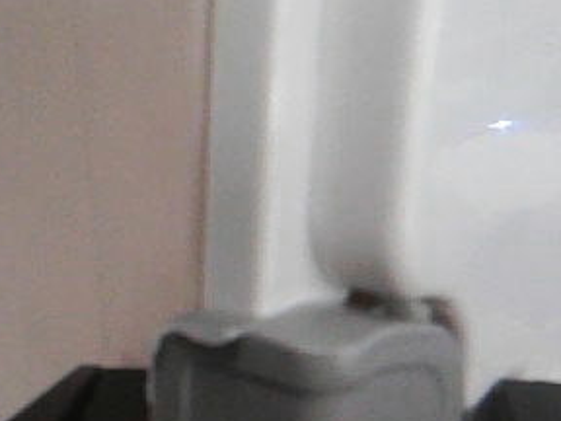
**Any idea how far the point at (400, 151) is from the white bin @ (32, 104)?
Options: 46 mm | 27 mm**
46 mm

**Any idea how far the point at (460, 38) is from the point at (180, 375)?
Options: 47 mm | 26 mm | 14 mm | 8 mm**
47 mm

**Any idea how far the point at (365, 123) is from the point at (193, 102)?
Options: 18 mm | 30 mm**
18 mm

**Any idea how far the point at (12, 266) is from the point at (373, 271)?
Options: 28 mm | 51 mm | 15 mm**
51 mm

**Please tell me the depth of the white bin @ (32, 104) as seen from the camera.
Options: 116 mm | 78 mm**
116 mm

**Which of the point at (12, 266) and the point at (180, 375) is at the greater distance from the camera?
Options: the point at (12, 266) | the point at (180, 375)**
the point at (12, 266)

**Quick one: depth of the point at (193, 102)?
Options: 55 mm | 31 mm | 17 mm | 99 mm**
99 mm

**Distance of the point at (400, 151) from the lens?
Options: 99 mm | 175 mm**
99 mm

